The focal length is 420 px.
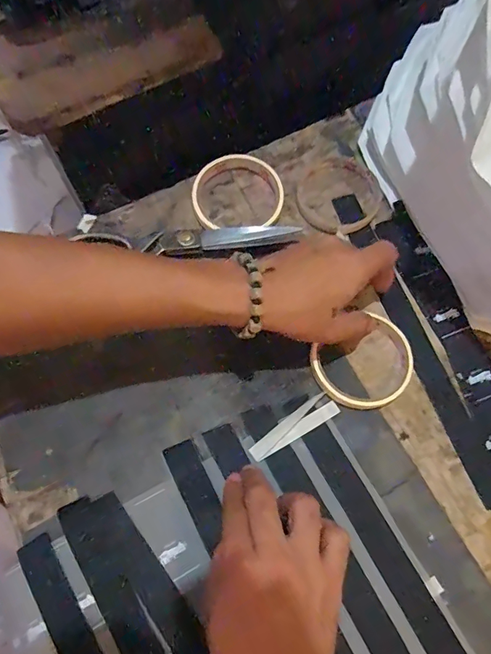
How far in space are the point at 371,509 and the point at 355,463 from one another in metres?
0.037

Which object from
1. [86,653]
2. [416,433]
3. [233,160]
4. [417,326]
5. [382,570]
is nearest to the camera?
[86,653]

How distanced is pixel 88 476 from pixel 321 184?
0.356 m

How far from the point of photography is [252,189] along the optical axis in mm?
441

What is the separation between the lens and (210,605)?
0.250 m

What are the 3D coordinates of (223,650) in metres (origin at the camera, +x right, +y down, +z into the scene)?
(-0.013, 0.192, 0.235)

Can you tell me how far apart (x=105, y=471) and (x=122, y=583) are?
0.275 ft

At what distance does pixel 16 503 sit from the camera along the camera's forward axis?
0.316 meters

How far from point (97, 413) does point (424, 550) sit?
0.935ft

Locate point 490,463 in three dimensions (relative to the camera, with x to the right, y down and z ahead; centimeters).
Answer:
(20.4, 11.5, 34.7)

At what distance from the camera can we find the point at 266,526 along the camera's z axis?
262mm

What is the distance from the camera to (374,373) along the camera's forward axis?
376 millimetres

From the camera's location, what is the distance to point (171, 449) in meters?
0.341

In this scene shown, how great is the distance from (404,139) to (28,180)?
0.921 metres

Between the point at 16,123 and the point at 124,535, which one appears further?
the point at 16,123

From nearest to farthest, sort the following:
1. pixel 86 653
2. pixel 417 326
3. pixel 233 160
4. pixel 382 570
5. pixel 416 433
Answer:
pixel 86 653 < pixel 382 570 < pixel 416 433 < pixel 417 326 < pixel 233 160

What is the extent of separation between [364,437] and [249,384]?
0.354 feet

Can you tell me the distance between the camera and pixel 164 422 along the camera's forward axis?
0.350 metres

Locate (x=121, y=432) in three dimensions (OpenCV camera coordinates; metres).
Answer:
(-0.104, 0.089, 0.346)

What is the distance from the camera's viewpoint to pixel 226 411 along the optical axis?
14.03 inches

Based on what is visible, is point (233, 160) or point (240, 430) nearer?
point (240, 430)

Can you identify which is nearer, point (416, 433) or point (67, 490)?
point (67, 490)

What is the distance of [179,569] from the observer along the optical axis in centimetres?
30.4
